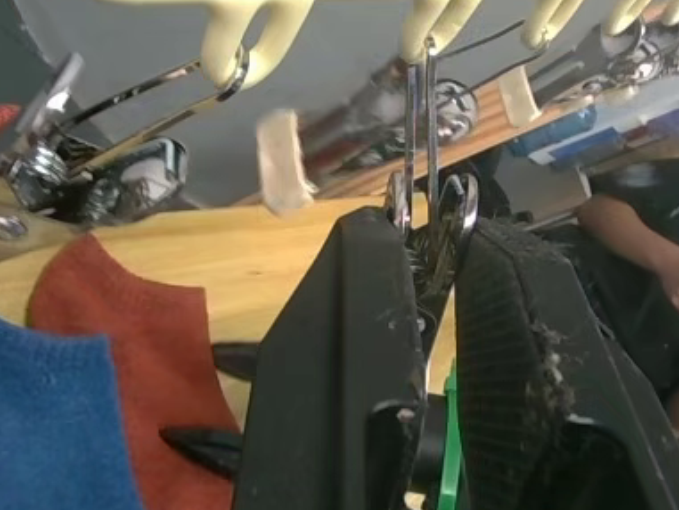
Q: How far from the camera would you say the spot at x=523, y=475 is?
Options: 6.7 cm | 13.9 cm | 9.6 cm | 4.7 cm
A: 6.7 cm
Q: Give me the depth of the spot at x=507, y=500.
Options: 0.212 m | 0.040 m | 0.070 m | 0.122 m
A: 0.070 m
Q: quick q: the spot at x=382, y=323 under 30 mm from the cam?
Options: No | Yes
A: No
